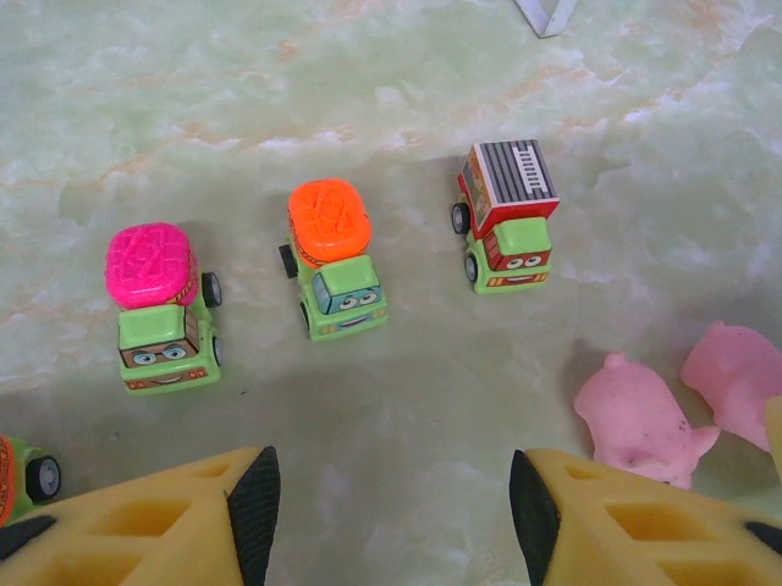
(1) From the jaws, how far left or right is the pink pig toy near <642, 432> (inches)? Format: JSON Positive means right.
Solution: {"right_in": 3.1}
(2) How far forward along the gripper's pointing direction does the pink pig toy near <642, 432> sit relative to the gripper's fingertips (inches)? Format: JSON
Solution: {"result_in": 1.7}
